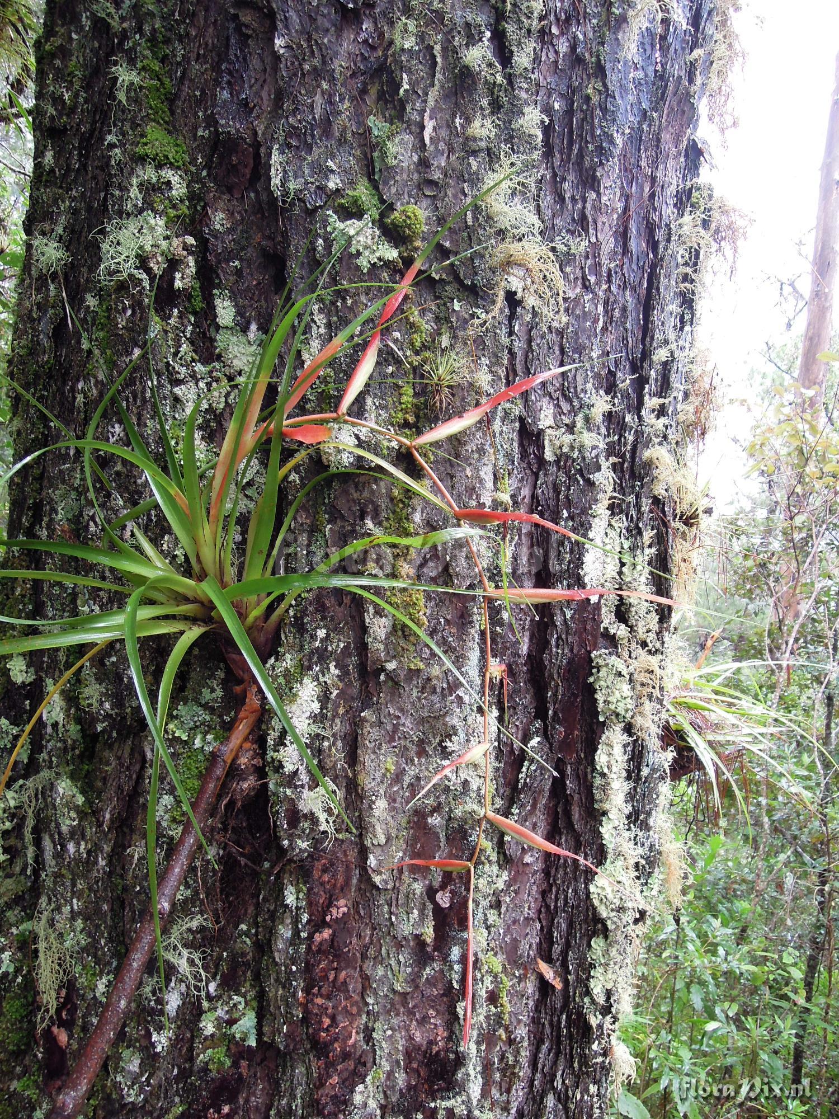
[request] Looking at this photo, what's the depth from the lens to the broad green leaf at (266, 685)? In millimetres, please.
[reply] 531
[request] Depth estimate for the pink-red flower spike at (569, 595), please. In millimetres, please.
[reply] 671
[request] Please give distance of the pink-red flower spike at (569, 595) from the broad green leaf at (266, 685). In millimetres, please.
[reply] 306
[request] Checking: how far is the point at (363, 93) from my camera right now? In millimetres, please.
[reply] 748
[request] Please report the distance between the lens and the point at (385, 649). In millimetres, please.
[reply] 725
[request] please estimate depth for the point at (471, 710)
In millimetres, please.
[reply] 741
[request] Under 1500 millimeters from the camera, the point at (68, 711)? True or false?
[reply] True
